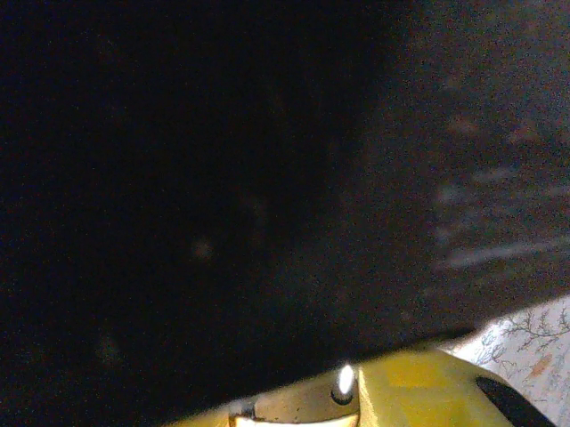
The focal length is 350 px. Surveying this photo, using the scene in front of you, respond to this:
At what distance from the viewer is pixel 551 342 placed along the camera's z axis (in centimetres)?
24.7

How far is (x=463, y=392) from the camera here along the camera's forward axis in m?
0.059

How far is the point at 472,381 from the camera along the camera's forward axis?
6.2 cm

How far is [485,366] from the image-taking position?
0.706 feet

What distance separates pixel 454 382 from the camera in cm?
6.2

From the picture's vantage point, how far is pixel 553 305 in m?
0.229

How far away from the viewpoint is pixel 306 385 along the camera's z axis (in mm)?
56

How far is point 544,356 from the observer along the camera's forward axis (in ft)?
0.820

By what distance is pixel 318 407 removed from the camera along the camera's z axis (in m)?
0.055
